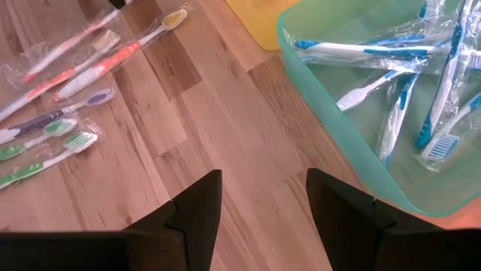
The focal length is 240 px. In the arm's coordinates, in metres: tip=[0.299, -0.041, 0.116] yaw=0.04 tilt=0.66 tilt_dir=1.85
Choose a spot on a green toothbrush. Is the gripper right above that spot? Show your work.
Green toothbrush: at (80, 141)
Going straight down, the gripper lands at: (280, 191)
Error right in the image ≈ -0.204 m
Error up in the image ≈ 0.049 m
Image right, in the arm's axes = (cos(yaw), sin(yaw)) = (cos(0.04), sin(0.04)) = (0.999, 0.040)
Image up, in the arm's axes = (-sin(yaw), cos(yaw)) = (-0.040, 0.999)
Move = error right × image right + error up × image up = -0.204 × (0.999, 0.040) + 0.049 × (-0.040, 0.999) = (-0.206, 0.041) m
New position = tip + move = (0.299, -0.041) + (-0.206, 0.041) = (0.093, 0.000) m
Distance to move = √((-0.206)² + 0.041²) = 0.210 m
Lined up (within 0.02 m)? 0.210 ≥ 0.02, so no
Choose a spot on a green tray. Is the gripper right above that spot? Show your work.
Green tray: at (430, 193)
Going straight down, the gripper lands at: (280, 191)
Error right in the image ≈ 0.131 m
Error up in the image ≈ -0.001 m
Image right, in the arm's axes = (cos(yaw), sin(yaw)) = (cos(0.04), sin(0.04)) = (0.999, 0.040)
Image up, in the arm's axes = (-sin(yaw), cos(yaw)) = (-0.040, 0.999)
Move = error right × image right + error up × image up = 0.131 × (0.999, 0.040) + (-0.001) × (-0.040, 0.999) = (0.131, 0.004) m
New position = tip + move = (0.299, -0.041) + (0.131, 0.004) = (0.430, -0.037) m
Distance to move = √(0.131² + 0.004²) = 0.131 m
Lined up (within 0.02 m)? 0.131 ≥ 0.02, so no
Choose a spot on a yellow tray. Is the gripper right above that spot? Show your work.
Yellow tray: at (258, 12)
Going straight down, the gripper lands at: (280, 191)
Error right in the image ≈ -0.018 m
Error up in the image ≈ 0.199 m
Image right, in the arm's axes = (cos(yaw), sin(yaw)) = (cos(0.04), sin(0.04)) = (0.999, 0.040)
Image up, in the arm's axes = (-sin(yaw), cos(yaw)) = (-0.040, 0.999)
Move = error right × image right + error up × image up = -0.018 × (0.999, 0.040) + 0.199 × (-0.040, 0.999) = (-0.026, 0.198) m
New position = tip + move = (0.299, -0.041) + (-0.026, 0.198) = (0.273, 0.157) m
Distance to move = √((-0.026)² + 0.198²) = 0.200 m
Lined up (within 0.02 m)? 0.200 ≥ 0.02, so no
